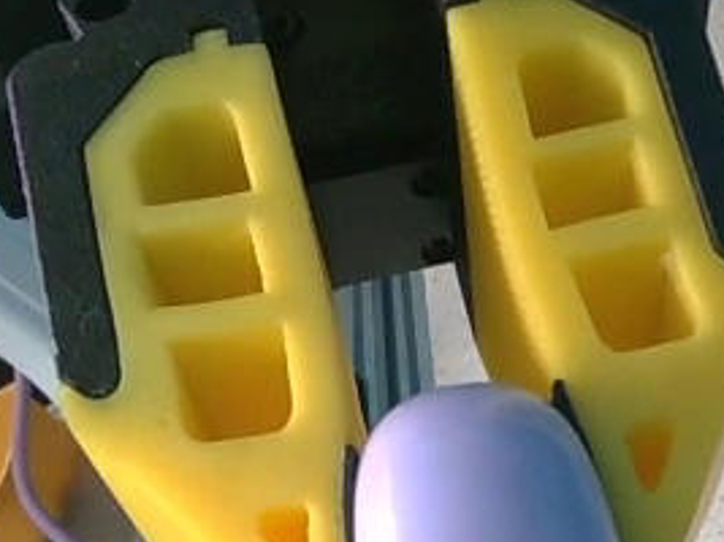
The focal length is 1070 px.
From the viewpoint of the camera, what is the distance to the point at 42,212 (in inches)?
4.13

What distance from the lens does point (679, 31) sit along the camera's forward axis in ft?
0.346

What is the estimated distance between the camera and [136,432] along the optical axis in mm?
96

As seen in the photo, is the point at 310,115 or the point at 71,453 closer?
the point at 310,115

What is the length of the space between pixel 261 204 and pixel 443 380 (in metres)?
0.534

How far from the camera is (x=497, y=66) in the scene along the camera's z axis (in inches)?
4.14

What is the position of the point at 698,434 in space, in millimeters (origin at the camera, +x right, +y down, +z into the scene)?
(30, 15, 92)

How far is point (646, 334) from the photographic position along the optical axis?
102 mm

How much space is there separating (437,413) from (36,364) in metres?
0.465

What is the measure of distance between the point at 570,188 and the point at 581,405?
22 millimetres

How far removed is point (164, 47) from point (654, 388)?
6.0 cm

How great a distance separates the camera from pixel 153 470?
94 millimetres

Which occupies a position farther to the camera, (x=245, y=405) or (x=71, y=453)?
(x=71, y=453)

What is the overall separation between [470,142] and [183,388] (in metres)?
0.037

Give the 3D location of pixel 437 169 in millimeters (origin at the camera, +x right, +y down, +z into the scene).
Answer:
(11, -14, 152)

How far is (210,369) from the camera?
3.94 inches

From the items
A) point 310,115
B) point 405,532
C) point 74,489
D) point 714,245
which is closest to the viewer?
point 405,532

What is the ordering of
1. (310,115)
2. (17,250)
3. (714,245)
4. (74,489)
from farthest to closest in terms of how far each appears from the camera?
1. (74,489)
2. (17,250)
3. (310,115)
4. (714,245)

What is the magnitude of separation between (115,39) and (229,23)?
1.2cm

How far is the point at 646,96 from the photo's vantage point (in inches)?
4.07

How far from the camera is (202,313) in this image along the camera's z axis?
9.9 centimetres

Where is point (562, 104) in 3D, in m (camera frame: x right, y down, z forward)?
(0.021, -0.017, 0.110)

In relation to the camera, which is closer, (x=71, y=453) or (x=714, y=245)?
(x=714, y=245)
